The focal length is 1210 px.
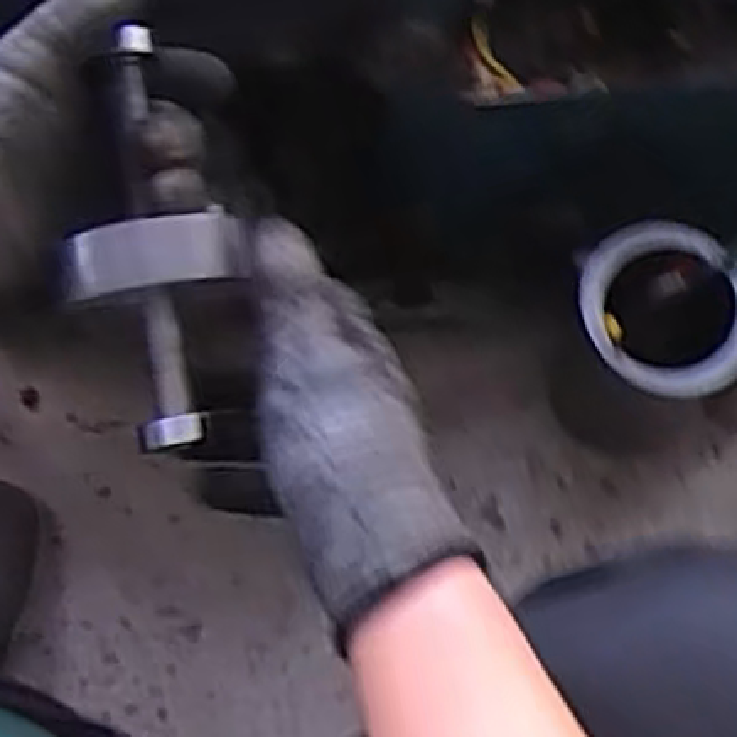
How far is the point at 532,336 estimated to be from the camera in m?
0.969

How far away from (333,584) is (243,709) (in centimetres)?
52.1

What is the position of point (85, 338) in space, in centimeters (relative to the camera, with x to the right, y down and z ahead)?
(-22.1, -2.5, 96.6)

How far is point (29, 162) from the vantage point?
17.97 inches

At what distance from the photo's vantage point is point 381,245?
37.47 inches

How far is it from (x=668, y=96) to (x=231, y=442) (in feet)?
1.303

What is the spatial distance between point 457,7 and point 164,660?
51.8 cm

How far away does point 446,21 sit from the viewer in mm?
708

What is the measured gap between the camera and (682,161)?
841mm

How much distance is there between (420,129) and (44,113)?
400mm

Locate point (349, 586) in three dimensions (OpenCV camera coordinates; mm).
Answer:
(-6, 74, 420)

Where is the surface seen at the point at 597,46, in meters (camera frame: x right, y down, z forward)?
(0.153, -0.215, 0.794)

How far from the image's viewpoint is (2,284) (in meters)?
0.460

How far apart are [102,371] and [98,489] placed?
0.300 ft

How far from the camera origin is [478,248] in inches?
36.78

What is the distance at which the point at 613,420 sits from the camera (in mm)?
958

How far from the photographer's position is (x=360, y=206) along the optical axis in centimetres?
91.3
